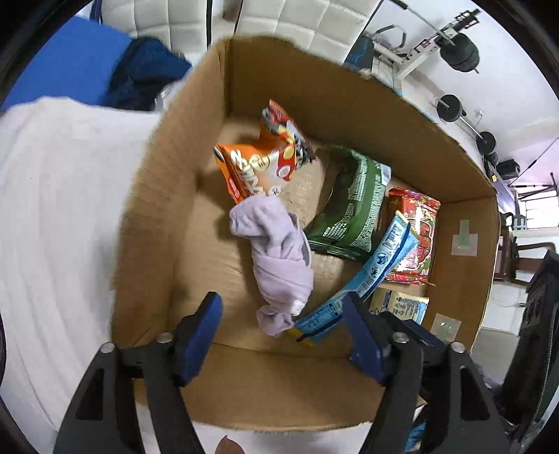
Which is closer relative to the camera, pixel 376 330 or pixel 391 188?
pixel 376 330

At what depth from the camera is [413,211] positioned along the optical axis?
181 millimetres

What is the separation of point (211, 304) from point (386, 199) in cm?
18.3

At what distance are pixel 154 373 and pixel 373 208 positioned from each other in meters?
0.18

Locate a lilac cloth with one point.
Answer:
(275, 258)

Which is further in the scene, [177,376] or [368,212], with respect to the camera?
[368,212]

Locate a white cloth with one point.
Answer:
[63, 217]

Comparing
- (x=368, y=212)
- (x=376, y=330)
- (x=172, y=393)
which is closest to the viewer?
(x=172, y=393)

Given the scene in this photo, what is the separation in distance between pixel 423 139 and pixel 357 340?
161 millimetres

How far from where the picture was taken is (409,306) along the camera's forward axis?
0.543 feet

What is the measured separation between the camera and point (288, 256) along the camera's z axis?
15.8cm

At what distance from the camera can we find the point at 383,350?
2.63 inches

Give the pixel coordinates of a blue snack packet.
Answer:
(377, 265)

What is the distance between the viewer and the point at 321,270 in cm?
19.6

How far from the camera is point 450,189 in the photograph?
179mm

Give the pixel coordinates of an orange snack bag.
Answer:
(258, 167)

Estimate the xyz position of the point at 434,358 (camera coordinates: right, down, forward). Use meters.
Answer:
(0.063, 0.051, 0.062)

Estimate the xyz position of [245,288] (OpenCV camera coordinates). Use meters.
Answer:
(-0.032, 0.047, 0.188)

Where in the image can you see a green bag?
[353, 202]

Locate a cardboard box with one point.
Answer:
(153, 209)

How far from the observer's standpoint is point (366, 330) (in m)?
0.08

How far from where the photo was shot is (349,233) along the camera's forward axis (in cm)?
17.3

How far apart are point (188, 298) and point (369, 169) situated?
0.646 ft
